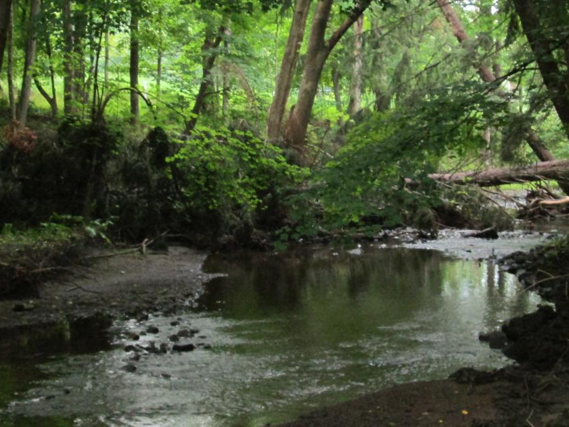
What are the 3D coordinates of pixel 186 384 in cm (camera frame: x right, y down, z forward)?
(-119, 207, 911)

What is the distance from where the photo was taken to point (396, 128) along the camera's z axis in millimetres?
10483

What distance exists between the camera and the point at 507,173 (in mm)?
21664

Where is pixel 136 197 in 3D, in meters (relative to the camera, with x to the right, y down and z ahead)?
(-3.97, -0.42, 20.15)

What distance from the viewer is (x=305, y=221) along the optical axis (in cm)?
1061

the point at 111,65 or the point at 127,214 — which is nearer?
the point at 127,214

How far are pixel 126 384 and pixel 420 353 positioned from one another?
411 cm

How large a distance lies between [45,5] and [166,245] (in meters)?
7.63

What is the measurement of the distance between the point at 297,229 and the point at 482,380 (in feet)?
10.7

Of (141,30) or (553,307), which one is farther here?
(141,30)

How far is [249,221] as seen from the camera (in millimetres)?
22960

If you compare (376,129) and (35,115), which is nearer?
(376,129)

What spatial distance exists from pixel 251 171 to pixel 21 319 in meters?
9.18

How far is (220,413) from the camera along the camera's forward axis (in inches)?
314

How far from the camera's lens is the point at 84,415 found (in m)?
7.80

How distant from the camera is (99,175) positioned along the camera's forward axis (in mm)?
19033

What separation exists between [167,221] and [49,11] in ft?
25.8

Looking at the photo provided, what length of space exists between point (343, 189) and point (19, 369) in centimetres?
484

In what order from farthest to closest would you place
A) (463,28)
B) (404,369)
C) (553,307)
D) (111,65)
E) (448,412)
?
(111,65) → (463,28) → (553,307) → (404,369) → (448,412)

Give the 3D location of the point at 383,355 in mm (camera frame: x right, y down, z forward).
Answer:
(1370, 1958, 10537)

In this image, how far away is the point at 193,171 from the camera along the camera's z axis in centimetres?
2036

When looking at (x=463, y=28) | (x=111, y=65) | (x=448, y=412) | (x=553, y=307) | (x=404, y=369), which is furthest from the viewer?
(x=111, y=65)

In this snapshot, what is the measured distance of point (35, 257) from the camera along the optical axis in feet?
47.7
